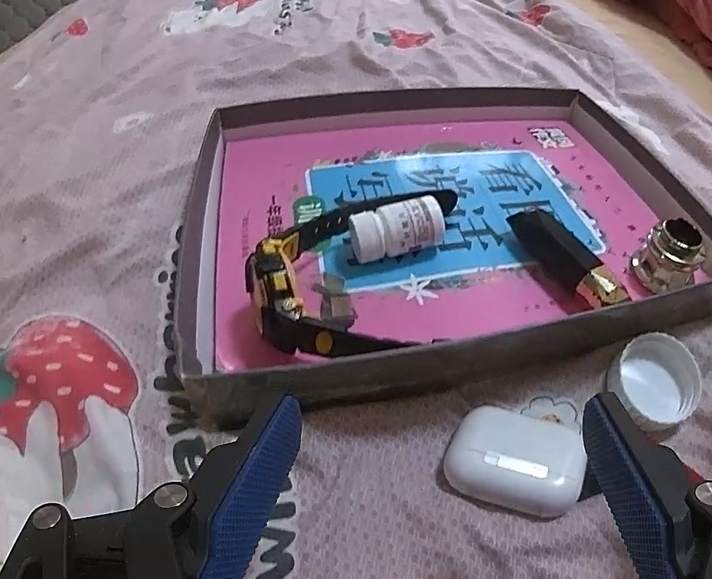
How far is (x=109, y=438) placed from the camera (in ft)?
0.582

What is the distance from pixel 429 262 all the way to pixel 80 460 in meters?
0.202

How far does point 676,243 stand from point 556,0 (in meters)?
0.545

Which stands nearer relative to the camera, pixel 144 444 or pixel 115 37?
pixel 144 444

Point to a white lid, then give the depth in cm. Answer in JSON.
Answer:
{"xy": [654, 380], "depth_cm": 20.4}

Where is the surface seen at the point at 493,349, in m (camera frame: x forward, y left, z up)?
(0.192, -0.057, -0.026)

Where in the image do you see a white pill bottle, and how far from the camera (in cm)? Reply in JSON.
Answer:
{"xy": [396, 227], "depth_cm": 23.7}

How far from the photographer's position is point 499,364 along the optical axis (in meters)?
0.205

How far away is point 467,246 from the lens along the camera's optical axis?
0.848 ft

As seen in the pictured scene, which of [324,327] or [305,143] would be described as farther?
[305,143]

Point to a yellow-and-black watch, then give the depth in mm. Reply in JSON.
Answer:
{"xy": [277, 285], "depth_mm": 189}

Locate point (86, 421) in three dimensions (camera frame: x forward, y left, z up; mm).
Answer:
(181, 122, -58)

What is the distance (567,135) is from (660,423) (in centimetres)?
25.5

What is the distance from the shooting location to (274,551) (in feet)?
0.526

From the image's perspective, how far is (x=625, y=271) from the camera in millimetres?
244

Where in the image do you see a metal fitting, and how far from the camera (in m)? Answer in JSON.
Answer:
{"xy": [671, 253], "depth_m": 0.216}

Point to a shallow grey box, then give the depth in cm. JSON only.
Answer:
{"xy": [200, 253], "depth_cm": 24.2}

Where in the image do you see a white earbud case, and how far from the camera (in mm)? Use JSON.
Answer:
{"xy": [516, 461], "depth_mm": 175}

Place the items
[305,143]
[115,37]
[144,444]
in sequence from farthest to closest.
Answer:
[115,37], [305,143], [144,444]

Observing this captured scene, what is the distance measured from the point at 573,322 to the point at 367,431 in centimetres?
10.1

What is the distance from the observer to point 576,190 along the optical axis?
0.978 ft

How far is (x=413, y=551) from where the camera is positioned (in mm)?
163

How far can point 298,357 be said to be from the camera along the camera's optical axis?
0.697 ft
